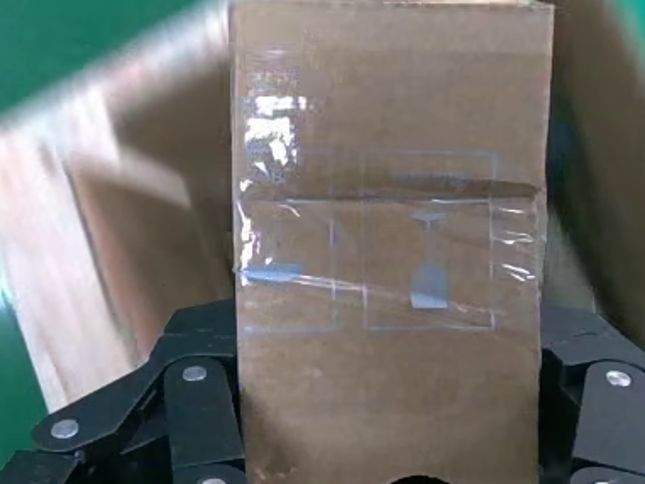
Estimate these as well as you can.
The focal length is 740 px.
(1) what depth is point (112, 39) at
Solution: 59.1 centimetres.
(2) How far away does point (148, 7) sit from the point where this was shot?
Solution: 58.7 centimetres.
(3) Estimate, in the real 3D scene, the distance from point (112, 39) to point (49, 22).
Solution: 5.7 centimetres.
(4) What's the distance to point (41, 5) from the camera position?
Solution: 60.3 centimetres.
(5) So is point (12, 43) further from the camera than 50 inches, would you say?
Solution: Nope.
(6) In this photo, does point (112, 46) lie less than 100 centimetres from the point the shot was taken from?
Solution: Yep.
